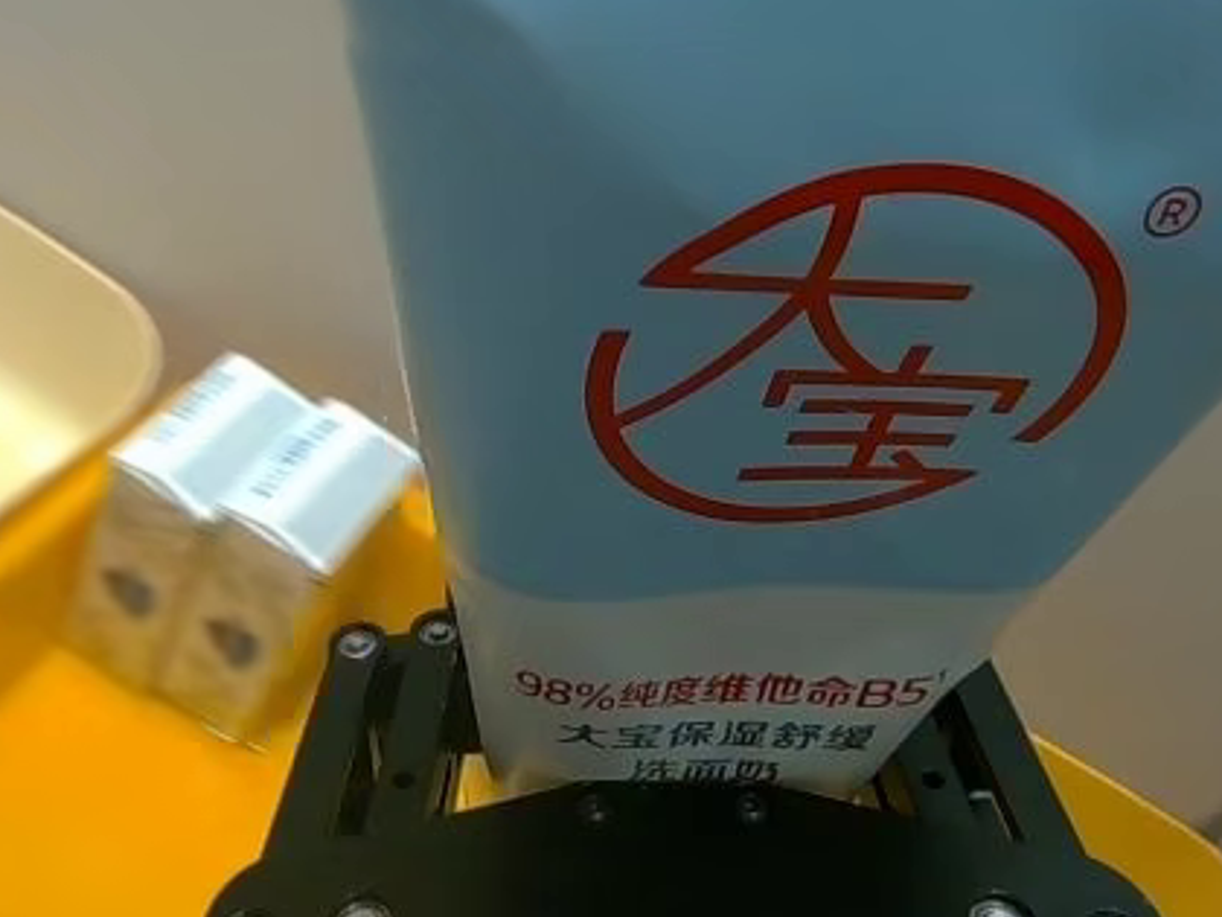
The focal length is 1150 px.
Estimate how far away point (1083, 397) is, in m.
0.083
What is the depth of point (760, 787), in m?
0.121
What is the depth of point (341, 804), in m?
0.129
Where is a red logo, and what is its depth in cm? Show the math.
Location: (912, 397)
Edges: (601, 446), (1103, 244)
Size in pixels = sqrt((1103 - 601)^2 + (446 - 244)^2) = 541 px
True size: about 3.7 cm
Depth = focal length * true size / size in pixels = 1150 * 3.7 / 541 = 7.9 cm
